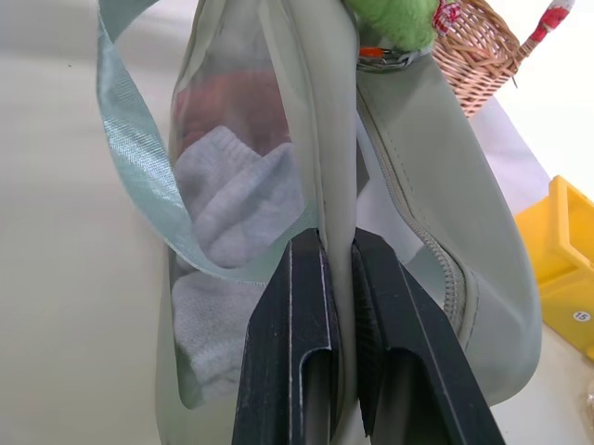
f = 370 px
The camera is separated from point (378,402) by 0.063 m.
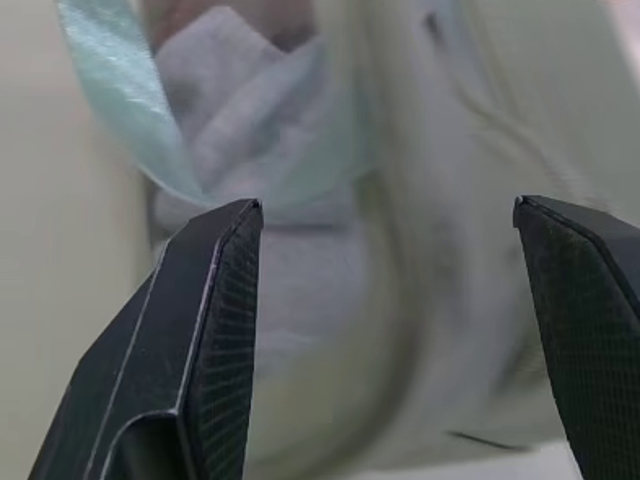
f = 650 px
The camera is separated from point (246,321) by 0.085 m.
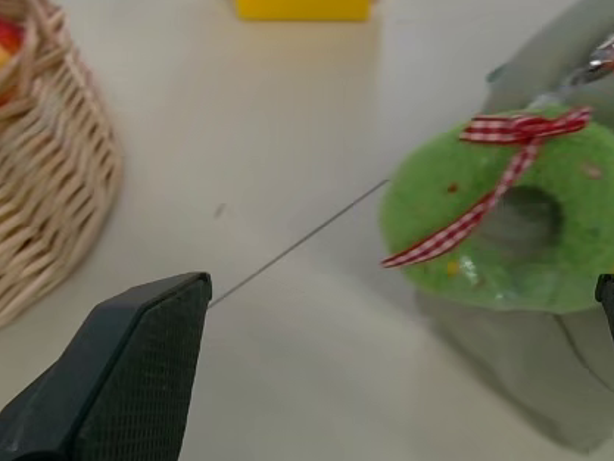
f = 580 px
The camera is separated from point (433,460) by 0.230 m.
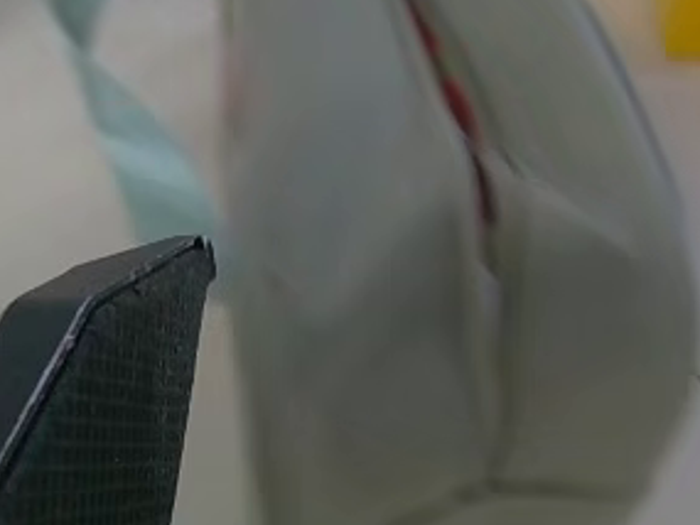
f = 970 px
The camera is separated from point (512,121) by 0.165 m.
